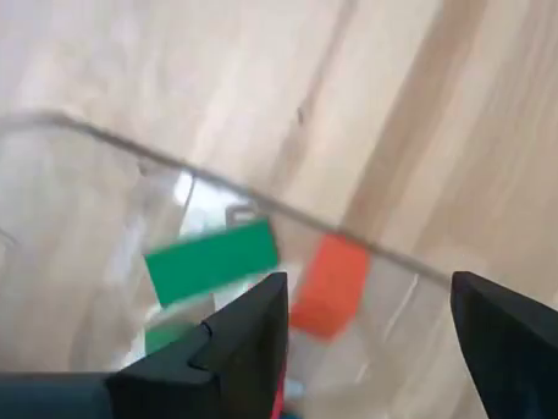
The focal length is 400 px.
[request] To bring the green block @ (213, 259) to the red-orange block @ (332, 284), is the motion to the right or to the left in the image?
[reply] right
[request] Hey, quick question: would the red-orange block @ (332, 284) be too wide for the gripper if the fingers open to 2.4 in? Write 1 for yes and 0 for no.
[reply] 0
